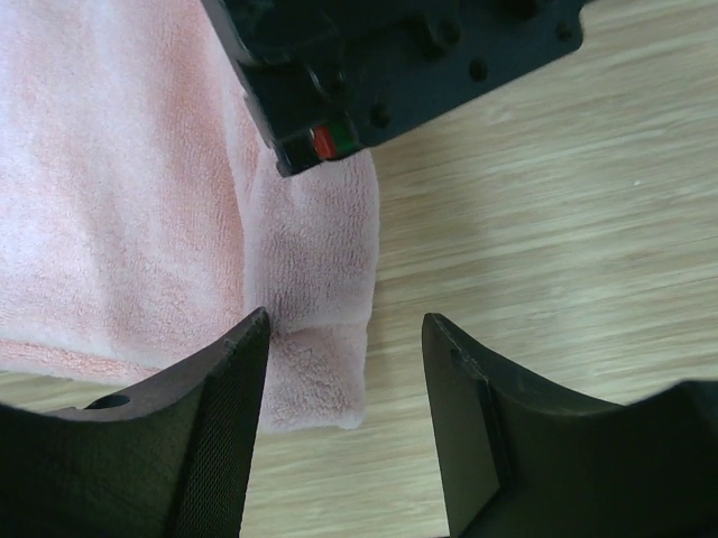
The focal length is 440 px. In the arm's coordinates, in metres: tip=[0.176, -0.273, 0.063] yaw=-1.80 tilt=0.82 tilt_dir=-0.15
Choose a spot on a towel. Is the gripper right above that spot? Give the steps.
Towel: pixel (153, 224)
Where the gripper would land: (353, 317)
Offset right in the image: about -0.086 m
Offset up in the image: about 0.035 m
Image right, in the arm's axes = (cos(yaw), sin(yaw)) = (cos(-1.80), sin(-1.80)) = (-0.227, -0.974)
Image up, in the arm's axes = (-sin(yaw), cos(yaw)) = (0.974, -0.227)
Move = offset right * image right + offset up * image up = -0.086 * (-0.227, -0.974) + 0.035 * (0.974, -0.227) = (0.054, 0.076) m
Goal = tip + move = (0.176, -0.273) + (0.054, 0.076) = (0.230, -0.197) m
Distance to move = sqrt(0.054^2 + 0.076^2) = 0.093 m
Lined up (within 0.02 m)? 0.093 >= 0.02, so no
